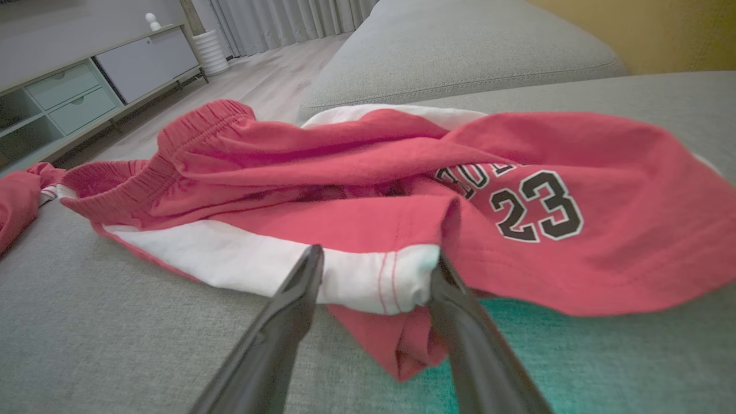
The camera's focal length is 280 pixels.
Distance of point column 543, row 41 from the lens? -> 0.448 meters
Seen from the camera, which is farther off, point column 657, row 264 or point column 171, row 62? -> Point column 171, row 62
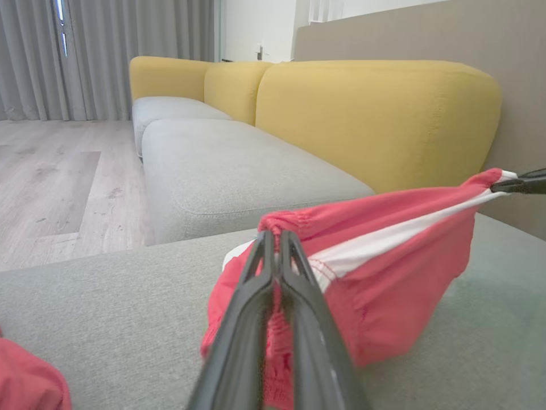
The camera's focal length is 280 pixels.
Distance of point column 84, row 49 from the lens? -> 2.785 meters
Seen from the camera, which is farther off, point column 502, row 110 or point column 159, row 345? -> Point column 502, row 110
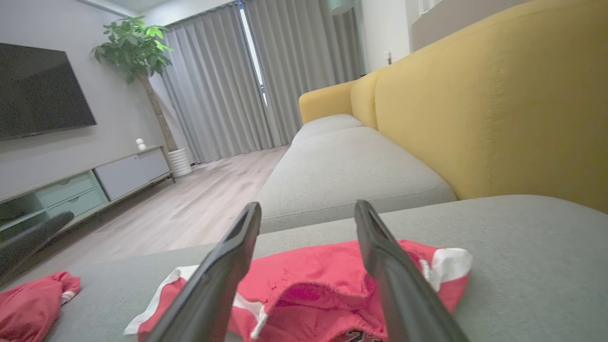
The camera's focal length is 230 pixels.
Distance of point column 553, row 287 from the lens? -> 0.211 meters
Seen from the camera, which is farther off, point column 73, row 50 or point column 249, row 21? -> Point column 249, row 21
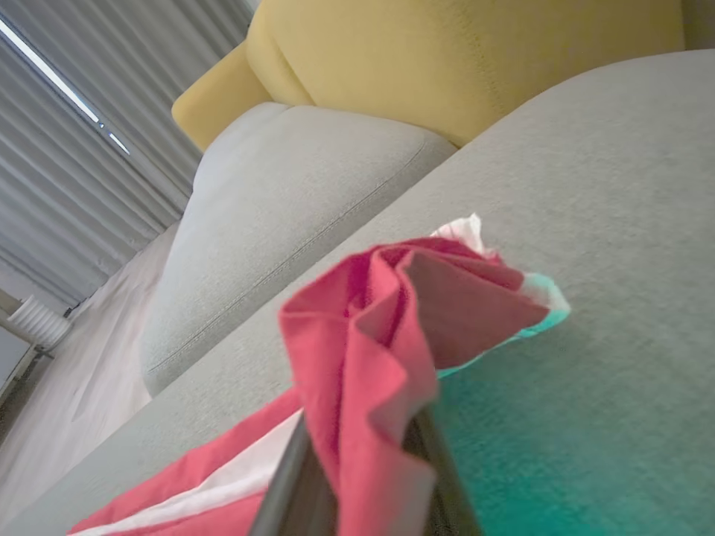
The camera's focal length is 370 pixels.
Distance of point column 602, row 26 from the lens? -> 0.421 meters
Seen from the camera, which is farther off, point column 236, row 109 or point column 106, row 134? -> Point column 106, row 134
